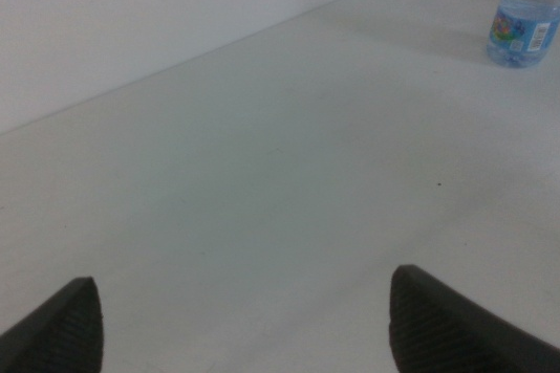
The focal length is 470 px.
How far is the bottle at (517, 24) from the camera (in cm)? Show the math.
Actual size: about 6.6 cm
Opposite edges: (494, 17), (554, 37)
Size in the image = sqrt((554 - 494)^2 + (37 - 17)^2) = 63 px
Distance = focal length * actual size / size in the image = 470 * 6.6 / 63 = 49.2 cm
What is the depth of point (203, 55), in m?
0.647
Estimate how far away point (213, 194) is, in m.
0.463
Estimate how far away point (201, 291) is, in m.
0.384
